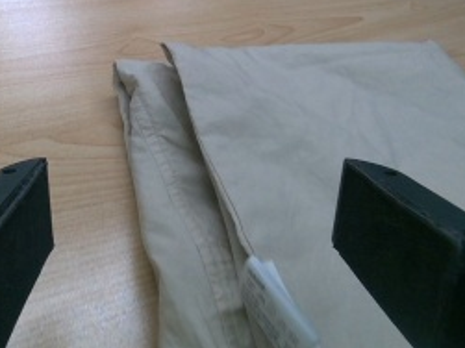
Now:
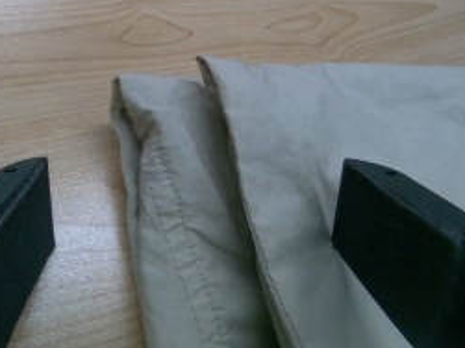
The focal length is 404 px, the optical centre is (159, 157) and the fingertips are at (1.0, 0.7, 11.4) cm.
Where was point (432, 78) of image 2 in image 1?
[323, 49]
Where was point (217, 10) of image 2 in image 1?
[187, 32]
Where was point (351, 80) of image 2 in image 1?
[264, 54]
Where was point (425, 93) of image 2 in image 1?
[317, 59]
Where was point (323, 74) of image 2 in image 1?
[244, 52]
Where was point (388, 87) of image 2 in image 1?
[291, 57]
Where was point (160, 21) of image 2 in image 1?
[147, 40]
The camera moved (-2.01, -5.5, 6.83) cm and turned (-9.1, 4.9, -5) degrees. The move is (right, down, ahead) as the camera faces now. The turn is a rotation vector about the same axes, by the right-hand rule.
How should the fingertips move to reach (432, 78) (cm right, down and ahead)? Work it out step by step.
In image 1: (323, 49)
Lens distortion: small
With the camera's turn undone = (323, 49) rotated by (9.1, -4.9, 5) degrees = (303, -5)
Shift in x = 303 - 432 = -129 px
Pixels from centre = 303 - 159 = 144 px
Depth = (focal length * move right - pixels from centre * move ahead) / shift = (404 * (-2.01) - 144 * 6.83) / (-129) = (-812.04 - 983.52) / (-129) = -1795.56 / (-129) = 13.9 cm
Right of the camera ≈ 9.5 cm
Down from the camera ≈ -2.8 cm
Offset = (right, down, depth) - fingertips = (9.5, -2.8, 13.9) - (1.0, 0.7, 11.4) = (8.5, -3.5, 2.5) cm
If I closed now, would that point be between the fingertips? no
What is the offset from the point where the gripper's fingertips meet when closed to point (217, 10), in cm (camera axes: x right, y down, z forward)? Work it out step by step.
In image 1: (187, 32)
Lens distortion: small
With the camera's turn undone = (187, 32) rotated by (9.1, -4.9, 5) degrees = (167, -40)
Shift in x = 167 - 217 = -50 px
Pixels from centre = 167 - 159 = 8 px
Depth = (focal length * move right - pixels from centre * move ahead) / shift = (404 * (-2.01) - 8 * 6.83) / (-50) = (-812.04 - 54.64) / (-50) = -866.68 / (-50) = 17.3 cm
Right of the camera = (x - centre x) * depth / focal length = (217 - 159) * 17.3 / 404 = 2.5 cm
Down from the camera = (y - centre y) * depth / focal length = (10 - 157) * 17.3 / 404 = -6.3 cm
Offset = (right, down, depth) - fingertips = (2.5, -6.3, 17.3) - (1.0, 0.7, 11.4) = (1.5, -7.0, 5.9) cm
If I closed now, would that point be between the fingertips? no
